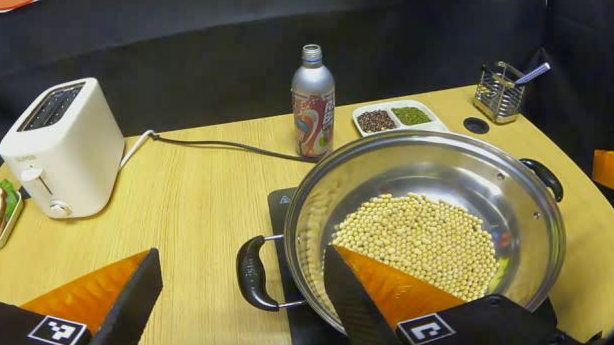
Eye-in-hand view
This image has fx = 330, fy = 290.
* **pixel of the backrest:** not in view
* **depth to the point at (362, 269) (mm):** 133
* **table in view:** yes
